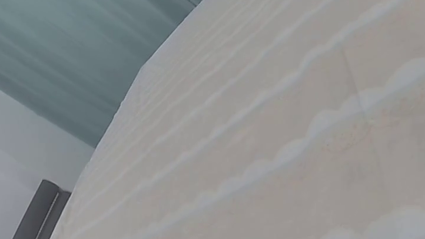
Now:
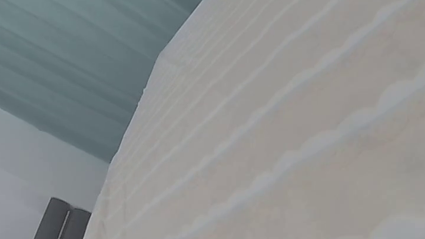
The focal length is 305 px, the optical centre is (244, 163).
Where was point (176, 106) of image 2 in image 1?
[117, 146]
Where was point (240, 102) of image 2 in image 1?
[128, 177]
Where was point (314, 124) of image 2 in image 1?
[131, 224]
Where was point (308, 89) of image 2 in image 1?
[141, 194]
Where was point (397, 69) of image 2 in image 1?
[158, 211]
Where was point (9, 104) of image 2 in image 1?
[10, 89]
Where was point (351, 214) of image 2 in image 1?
out of view
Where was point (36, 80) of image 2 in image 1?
[36, 71]
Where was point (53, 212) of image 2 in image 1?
[43, 193]
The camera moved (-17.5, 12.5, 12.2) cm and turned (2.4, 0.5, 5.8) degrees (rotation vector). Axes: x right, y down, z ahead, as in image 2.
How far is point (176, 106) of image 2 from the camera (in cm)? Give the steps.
Same point in image 1: (117, 146)
Lens distortion: too large to triangulate
Estimated depth ≈ 55.1 cm
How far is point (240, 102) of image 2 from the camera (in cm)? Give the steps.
Same point in image 1: (128, 177)
Lens distortion: too large to triangulate
Estimated depth ≈ 32.8 cm
